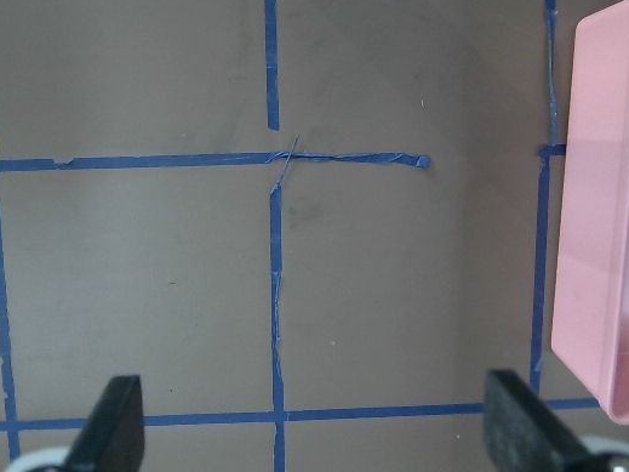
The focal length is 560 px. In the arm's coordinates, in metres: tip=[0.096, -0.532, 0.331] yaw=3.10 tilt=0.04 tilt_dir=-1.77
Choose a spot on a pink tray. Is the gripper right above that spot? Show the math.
Pink tray: pixel (602, 305)
Where the gripper would land: (283, 223)
Gap right in the picture: about 0.238 m
Gap up in the picture: about -0.056 m
Picture right, in the arm's axes = (cos(yaw), sin(yaw)) = (cos(3.10), sin(3.10)) = (-0.999, 0.042)
Picture up, in the arm's axes = (-sin(yaw), cos(yaw)) = (-0.042, -0.999)
Move = gap right * picture right + gap up * picture up = 0.238 * (-0.999, 0.042) + (-0.056) * (-0.042, -0.999) = (-0.235, 0.066) m
Target = tip + move = (0.096, -0.532) + (-0.235, 0.066) = (-0.139, -0.466) m
Length of the move = sqrt((-0.235)^2 + 0.066^2) = 0.244 m
Lined up (within 0.02 m)? 0.244 >= 0.02, so no
